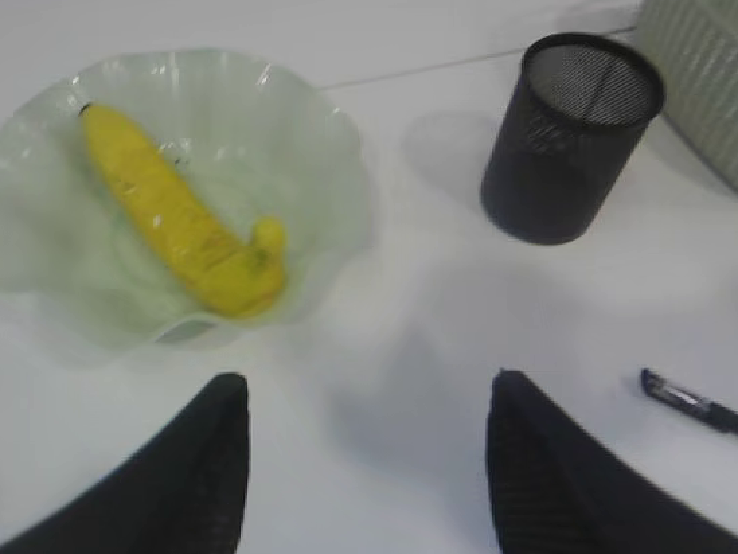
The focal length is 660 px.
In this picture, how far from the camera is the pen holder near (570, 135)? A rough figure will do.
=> Looking through the camera, the pen holder near (570, 135) is about 369 mm away.
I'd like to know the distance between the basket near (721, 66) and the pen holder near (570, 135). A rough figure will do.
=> distance from the basket near (721, 66) to the pen holder near (570, 135) is roughly 153 mm
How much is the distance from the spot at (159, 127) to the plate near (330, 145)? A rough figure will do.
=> The plate near (330, 145) lies at a distance from the spot at (159, 127) of about 124 mm.
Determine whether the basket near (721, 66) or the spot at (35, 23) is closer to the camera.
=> Between the basket near (721, 66) and the spot at (35, 23), the lens is nearest to the basket near (721, 66).
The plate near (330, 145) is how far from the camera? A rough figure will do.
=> In this image, the depth of the plate near (330, 145) is roughly 414 mm.
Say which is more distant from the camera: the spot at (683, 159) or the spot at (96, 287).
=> Between the spot at (683, 159) and the spot at (96, 287), the more distant from the lens is the spot at (683, 159).
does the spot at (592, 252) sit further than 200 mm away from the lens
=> Yes.
